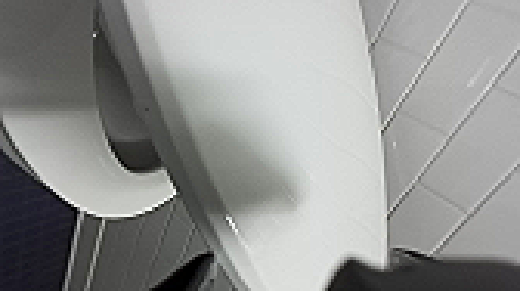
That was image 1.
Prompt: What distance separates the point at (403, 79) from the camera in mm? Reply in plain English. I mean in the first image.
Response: Looking through the camera, the point at (403, 79) is about 380 mm away.

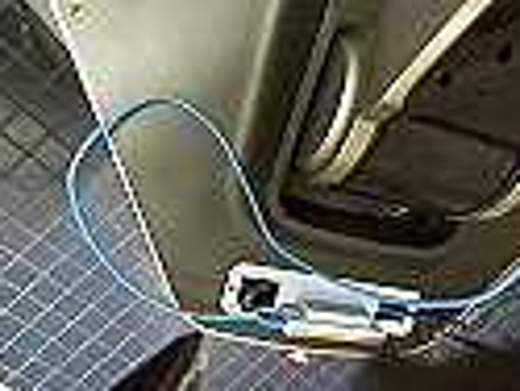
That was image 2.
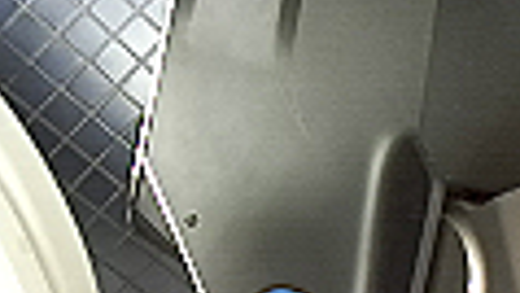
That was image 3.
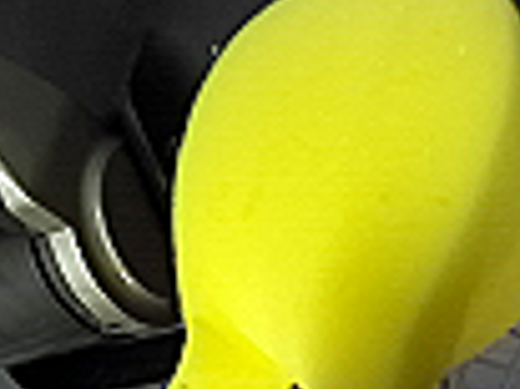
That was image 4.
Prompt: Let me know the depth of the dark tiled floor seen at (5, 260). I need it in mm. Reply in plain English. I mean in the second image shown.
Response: The distance between the lens and the dark tiled floor seen at (5, 260) is 629 mm.

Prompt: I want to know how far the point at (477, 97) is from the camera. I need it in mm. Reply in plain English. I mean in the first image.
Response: Looking through the camera, the point at (477, 97) is about 343 mm away.

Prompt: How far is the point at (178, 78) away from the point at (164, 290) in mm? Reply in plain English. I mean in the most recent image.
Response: The estimated distance from the point at (164, 290) to the point at (178, 78) is 128 mm.

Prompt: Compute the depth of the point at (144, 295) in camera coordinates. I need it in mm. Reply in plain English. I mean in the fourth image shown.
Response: The depth at the point at (144, 295) is 231 mm.

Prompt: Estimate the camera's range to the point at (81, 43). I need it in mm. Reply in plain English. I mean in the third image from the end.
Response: From where the picture was taken, the point at (81, 43) is about 282 mm away.

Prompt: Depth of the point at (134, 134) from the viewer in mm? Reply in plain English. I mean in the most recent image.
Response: The point at (134, 134) appears at a camera distance of 251 mm.

